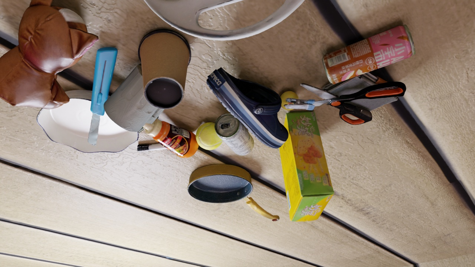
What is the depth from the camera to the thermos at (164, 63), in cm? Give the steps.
Opposite edges: (164, 28), (164, 108)
Actual size across the view ≈ 13.4 cm
Size in pixels = 108 - 28 = 80 px
Focal length ≈ 340 px
Distance from the camera = focal length · actual size / size in pixels = 340 · 13.4 / 80 = 57.0 cm
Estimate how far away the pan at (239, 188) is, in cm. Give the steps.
Opposite edges: (188, 191), (279, 216)
Actual size across the view ≈ 29.7 cm
Size in pixels = √((279 - 188)² + (216 - 191)²) = 94 px
Distance from the camera = focal length · actual size / size in pixels = 340 · 29.7 / 94 = 107.4 cm
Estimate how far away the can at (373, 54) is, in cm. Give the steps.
Opposite edges: (325, 71), (412, 38)
Actual size across the view ≈ 16.5 cm
Size in pixels = √((412 - 325)² + (71 - 38)²) = 93 px
Distance from the camera = focal length · actual size / size in pixels = 340 · 16.5 / 93 = 60.3 cm
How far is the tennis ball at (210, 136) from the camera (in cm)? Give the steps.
Opposite edges: (203, 123), (214, 149)
Actual size across the view ≈ 6.7 cm
Size in pixels = √((214 - 203)² + (149 - 123)²) = 28 px
Distance from the camera = focal length · actual size / size in pixels = 340 · 6.7 / 28 = 81.4 cm
